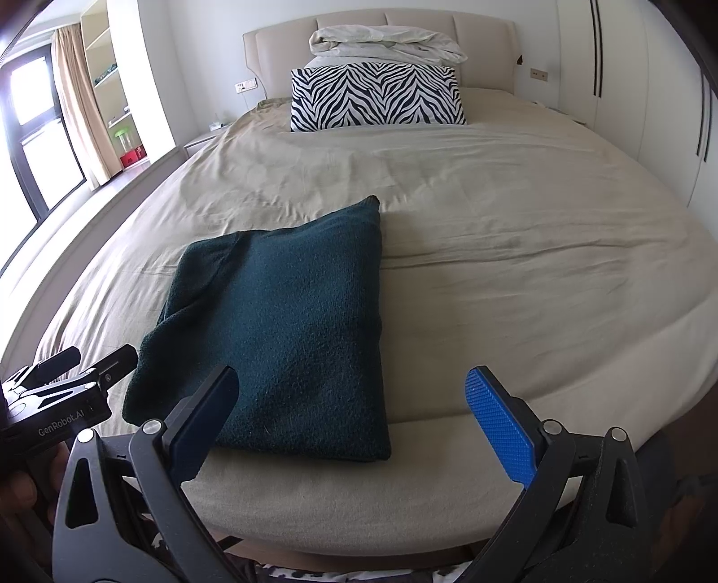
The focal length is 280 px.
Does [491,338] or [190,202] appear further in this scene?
[190,202]

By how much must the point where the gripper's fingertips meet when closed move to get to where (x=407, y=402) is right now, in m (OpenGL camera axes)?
(0.046, -0.058, -0.096)

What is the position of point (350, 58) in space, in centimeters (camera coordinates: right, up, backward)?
(-1.0, 93.8, -83.2)

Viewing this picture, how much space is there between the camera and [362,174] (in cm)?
52.1

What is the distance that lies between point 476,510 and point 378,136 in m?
0.808

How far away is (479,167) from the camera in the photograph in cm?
50.3

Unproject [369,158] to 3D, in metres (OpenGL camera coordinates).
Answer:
(0.037, 0.299, -0.575)

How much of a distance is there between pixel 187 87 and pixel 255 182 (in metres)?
2.382

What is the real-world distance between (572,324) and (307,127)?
95.1cm

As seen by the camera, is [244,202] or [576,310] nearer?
[576,310]

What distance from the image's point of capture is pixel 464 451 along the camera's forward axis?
18.6cm

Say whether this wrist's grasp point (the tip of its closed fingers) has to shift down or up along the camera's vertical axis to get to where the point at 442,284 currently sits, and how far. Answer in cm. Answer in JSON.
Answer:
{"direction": "up", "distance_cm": 4.6}

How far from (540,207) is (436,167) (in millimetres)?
227

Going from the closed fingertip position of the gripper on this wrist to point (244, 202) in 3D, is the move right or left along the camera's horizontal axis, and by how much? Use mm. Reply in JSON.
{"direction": "left", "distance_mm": 215}

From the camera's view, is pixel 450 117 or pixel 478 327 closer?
pixel 478 327

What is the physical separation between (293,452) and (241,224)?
1.264 ft

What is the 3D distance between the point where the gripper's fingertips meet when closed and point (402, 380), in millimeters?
126

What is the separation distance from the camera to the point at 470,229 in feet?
1.244

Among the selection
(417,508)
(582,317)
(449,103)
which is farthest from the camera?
(449,103)

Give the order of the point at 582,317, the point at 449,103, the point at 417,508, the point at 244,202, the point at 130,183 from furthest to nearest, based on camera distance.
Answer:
1. the point at 130,183
2. the point at 449,103
3. the point at 244,202
4. the point at 582,317
5. the point at 417,508

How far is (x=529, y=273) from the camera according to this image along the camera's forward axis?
0.305m

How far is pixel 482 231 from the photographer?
37.2 cm

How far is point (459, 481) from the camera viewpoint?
0.169 metres

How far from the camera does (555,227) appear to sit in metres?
0.348

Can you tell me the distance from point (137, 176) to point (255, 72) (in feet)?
4.098

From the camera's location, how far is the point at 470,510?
0.150m

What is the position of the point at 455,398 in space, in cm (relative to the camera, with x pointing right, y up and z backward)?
(9.0, -9.3, -22.1)
